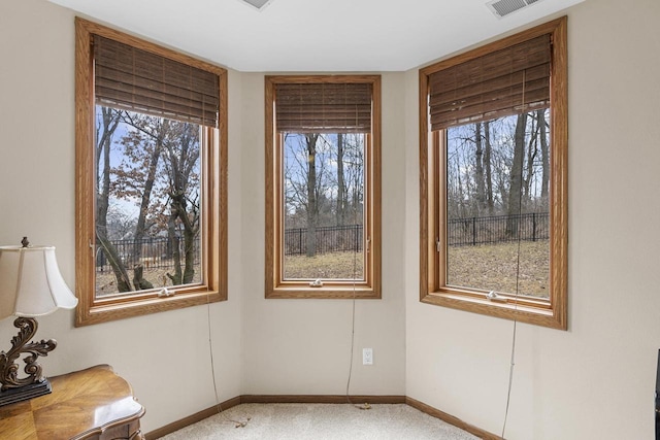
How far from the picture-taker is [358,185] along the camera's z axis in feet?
9.82

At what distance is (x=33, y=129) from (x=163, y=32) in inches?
36.0

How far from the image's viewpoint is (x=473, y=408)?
248 centimetres

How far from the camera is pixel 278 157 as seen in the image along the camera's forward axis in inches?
118

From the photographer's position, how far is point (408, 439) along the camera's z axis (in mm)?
2406

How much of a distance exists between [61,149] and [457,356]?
2.63 meters

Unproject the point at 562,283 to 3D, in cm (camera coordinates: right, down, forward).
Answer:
(124, 34, 209)

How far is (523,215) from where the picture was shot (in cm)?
238

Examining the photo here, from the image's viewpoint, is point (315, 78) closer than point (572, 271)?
No

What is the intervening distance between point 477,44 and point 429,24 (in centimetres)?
45

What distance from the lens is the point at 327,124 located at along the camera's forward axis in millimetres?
2930

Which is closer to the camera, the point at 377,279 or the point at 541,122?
the point at 541,122

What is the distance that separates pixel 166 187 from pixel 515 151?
2274 mm

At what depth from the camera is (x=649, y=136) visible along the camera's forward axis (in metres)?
1.81

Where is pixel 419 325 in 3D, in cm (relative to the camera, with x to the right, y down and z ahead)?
(64, 75, 280)

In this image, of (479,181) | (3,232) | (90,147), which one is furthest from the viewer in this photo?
(479,181)

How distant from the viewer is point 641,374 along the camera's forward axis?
182 centimetres

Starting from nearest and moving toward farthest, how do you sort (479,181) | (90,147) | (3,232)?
(3,232) → (90,147) → (479,181)

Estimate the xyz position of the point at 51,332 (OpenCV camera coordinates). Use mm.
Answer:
(-1420, 572, 1990)

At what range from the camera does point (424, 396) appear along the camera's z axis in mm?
2764

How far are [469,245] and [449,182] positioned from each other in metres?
0.47

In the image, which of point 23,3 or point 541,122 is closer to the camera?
point 23,3

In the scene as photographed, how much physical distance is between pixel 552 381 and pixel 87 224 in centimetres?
269
